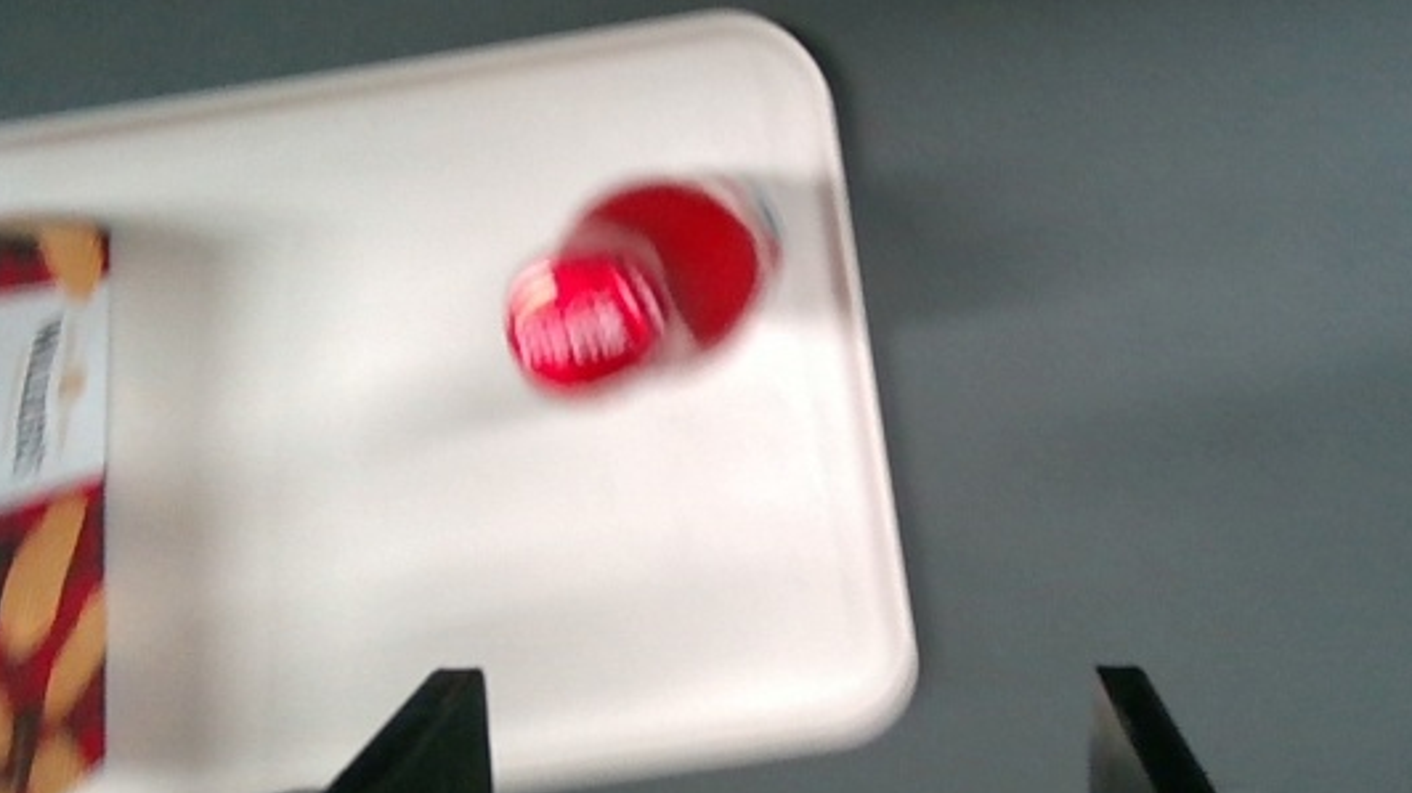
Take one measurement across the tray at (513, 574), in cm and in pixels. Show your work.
Physical span ≈ 28.2 cm
Opposite edges: (111, 475), (868, 367)
Span in the image = √((868 - 111)² + (475 - 367)²) = 765 px
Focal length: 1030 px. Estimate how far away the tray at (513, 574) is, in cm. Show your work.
Depth = focal length × physical span / span in the image = 1030 × 28.2 / 765 = 38.0 cm
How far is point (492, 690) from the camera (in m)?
0.387
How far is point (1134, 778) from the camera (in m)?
0.112
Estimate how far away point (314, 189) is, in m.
0.364
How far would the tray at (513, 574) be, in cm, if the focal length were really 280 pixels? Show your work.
Depth = focal length × physical span / span in the image = 280 × 28.2 / 765 = 10.3 cm
